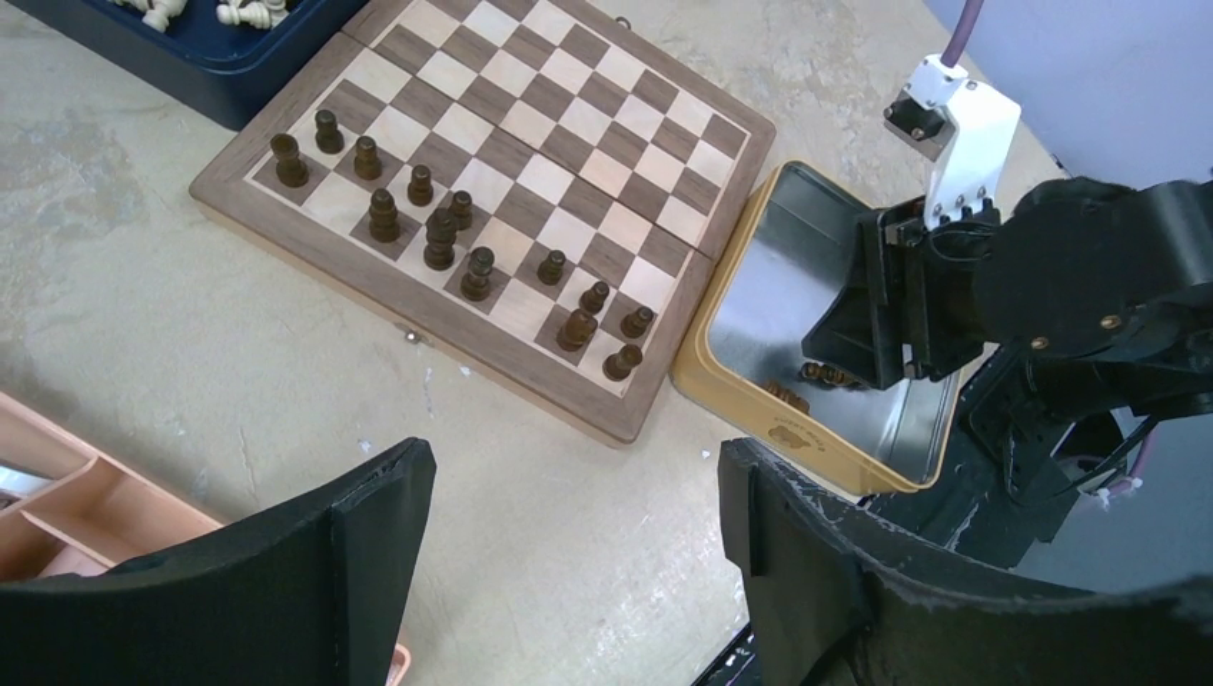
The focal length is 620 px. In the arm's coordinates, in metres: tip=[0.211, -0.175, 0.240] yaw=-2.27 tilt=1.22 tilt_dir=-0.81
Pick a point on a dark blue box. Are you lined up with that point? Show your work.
Dark blue box: pixel (221, 65)
Going straight down, the gripper lands at: (483, 529)
Gap right in the image ≈ -0.166 m
Gap up in the image ≈ 0.229 m
Image right, in the arm's axes = (cos(yaw), sin(yaw)) = (cos(-2.27), sin(-2.27)) = (-0.644, -0.765)
Image up, in the arm's axes = (-sin(yaw), cos(yaw)) = (0.765, -0.644)
Move = gap right · image right + gap up · image up = -0.166 · (-0.644, -0.765) + 0.229 · (0.765, -0.644) = (0.282, -0.020) m
Target = tip + move = (0.211, -0.175) + (0.282, -0.020) = (0.493, -0.195) m
Distance to move = √(0.282² + (-0.020)²) = 0.283 m
Lined up (within 0.02 m)? 0.283 ≥ 0.02, so no
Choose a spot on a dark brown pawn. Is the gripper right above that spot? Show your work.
Dark brown pawn: pixel (283, 146)
Going straight down, the gripper lands at: (483, 529)
Gap right in the image ≈ -0.128 m
Gap up in the image ≈ 0.186 m
Image right, in the arm's axes = (cos(yaw), sin(yaw)) = (cos(-2.27), sin(-2.27)) = (-0.644, -0.765)
Image up, in the arm's axes = (-sin(yaw), cos(yaw)) = (0.765, -0.644)
Move = gap right · image right + gap up · image up = -0.128 · (-0.644, -0.765) + 0.186 · (0.765, -0.644) = (0.225, -0.022) m
Target = tip + move = (0.211, -0.175) + (0.225, -0.022) = (0.436, -0.197) m
Distance to move = √(0.225² + (-0.022)²) = 0.226 m
Lined up (within 0.02 m)? 0.226 ≥ 0.02, so no
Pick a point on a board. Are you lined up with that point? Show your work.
Board: pixel (511, 93)
Going straight down, the gripper lands at: (483, 529)
Gap right in the image ≈ -0.010 m (measured in the arm's xy plane; from this camera angle, the point appears right of the landing spot)
Gap up in the image ≈ 0.280 m
Image right, in the arm's axes = (cos(yaw), sin(yaw)) = (cos(-2.27), sin(-2.27)) = (-0.644, -0.765)
Image up, in the arm's axes = (-sin(yaw), cos(yaw)) = (0.765, -0.644)
Move = gap right · image right + gap up · image up = -0.010 · (-0.644, -0.765) + 0.280 · (0.765, -0.644) = (0.221, -0.173) m
Target = tip + move = (0.211, -0.175) + (0.221, -0.173) = (0.432, -0.348) m
Distance to move = √(0.221² + (-0.173)²) = 0.281 m
Lined up (within 0.02 m)? 0.281 ≥ 0.02, so no
